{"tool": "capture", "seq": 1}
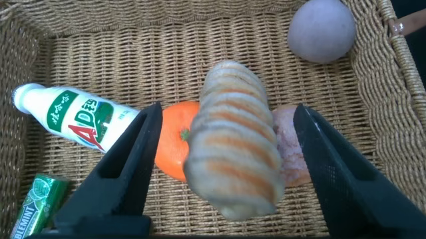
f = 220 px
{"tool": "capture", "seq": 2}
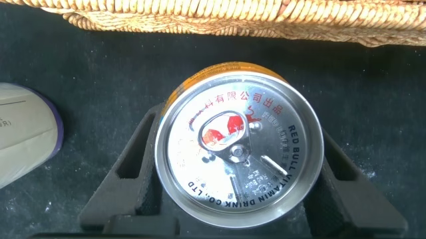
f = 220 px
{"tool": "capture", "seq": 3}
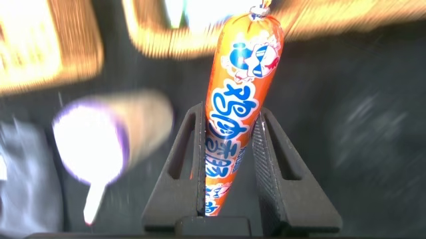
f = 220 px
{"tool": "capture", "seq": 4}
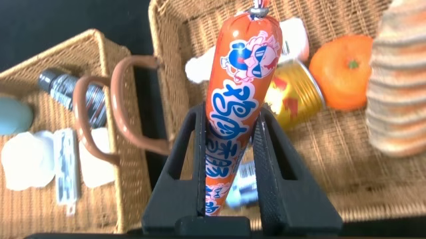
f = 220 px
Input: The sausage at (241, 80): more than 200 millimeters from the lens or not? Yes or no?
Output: no
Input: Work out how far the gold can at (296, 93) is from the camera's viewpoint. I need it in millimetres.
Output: roughly 206 millimeters
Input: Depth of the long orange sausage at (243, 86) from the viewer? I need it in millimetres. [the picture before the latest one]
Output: roughly 93 millimeters
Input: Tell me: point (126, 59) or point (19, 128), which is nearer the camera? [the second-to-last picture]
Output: point (126, 59)
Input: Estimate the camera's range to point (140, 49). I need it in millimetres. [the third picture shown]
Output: roughly 257 millimeters
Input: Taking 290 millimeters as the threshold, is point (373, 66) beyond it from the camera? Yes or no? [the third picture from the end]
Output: no
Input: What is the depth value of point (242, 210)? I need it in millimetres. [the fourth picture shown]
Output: roughly 239 millimeters
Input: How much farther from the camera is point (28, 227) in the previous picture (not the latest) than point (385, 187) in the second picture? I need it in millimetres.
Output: 169 millimeters
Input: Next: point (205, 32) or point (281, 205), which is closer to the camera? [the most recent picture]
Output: point (281, 205)
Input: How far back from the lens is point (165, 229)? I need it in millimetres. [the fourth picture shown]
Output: roughly 65 millimeters
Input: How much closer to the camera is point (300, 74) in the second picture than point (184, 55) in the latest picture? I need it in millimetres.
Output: 184 millimeters
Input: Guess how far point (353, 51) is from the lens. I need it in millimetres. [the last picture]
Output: roughly 203 millimeters
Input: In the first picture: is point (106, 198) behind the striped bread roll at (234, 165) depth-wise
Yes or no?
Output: no
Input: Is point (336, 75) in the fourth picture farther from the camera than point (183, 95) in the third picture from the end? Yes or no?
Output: yes
